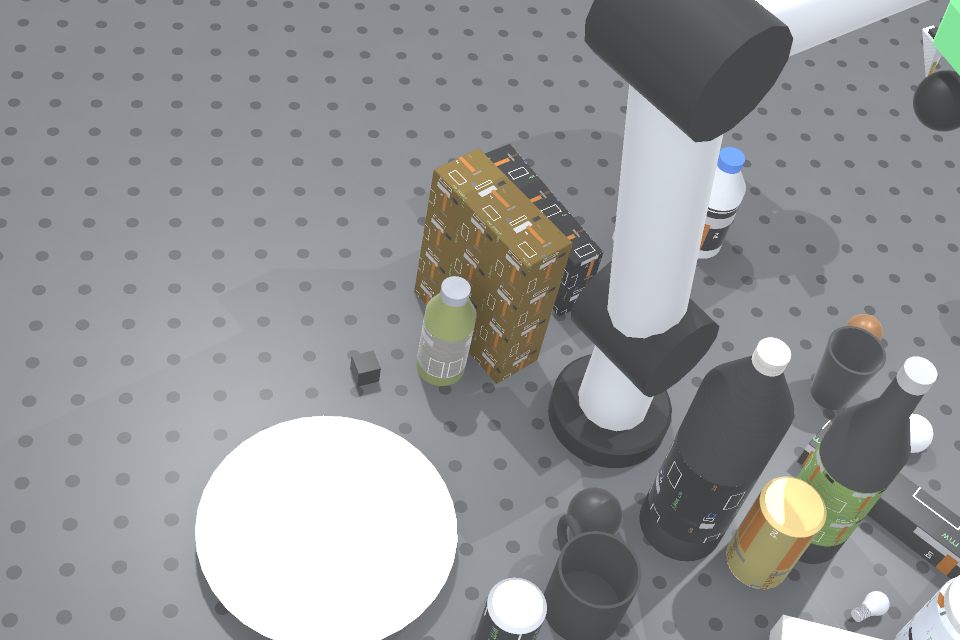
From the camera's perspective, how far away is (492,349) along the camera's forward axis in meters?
1.422

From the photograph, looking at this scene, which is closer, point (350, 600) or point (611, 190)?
point (350, 600)

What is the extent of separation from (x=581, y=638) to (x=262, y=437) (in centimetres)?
37.8

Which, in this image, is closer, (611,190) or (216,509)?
(216,509)

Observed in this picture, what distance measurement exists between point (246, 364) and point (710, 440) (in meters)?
0.519

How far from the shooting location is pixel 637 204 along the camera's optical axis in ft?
3.511

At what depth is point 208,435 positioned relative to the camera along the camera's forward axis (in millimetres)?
1362

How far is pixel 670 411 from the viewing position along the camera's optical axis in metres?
1.421

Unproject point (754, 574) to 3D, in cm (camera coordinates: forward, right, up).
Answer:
(132.0, 27.5, -25.5)

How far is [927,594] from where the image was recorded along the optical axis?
136.7 cm

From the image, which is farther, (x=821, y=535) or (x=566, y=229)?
(x=566, y=229)

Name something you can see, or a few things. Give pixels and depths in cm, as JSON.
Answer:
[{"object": "cube", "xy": [365, 368], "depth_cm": 140.9}, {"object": "plate", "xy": [326, 531], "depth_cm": 131.1}]

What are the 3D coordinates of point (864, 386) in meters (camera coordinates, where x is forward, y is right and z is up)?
(1.459, 0.426, -0.074)

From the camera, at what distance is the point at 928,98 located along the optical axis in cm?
142.6

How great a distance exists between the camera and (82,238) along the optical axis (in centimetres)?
149.2

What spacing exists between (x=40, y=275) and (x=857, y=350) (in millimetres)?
912

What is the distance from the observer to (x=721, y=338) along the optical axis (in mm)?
1534

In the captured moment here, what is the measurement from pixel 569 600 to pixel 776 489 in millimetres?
230
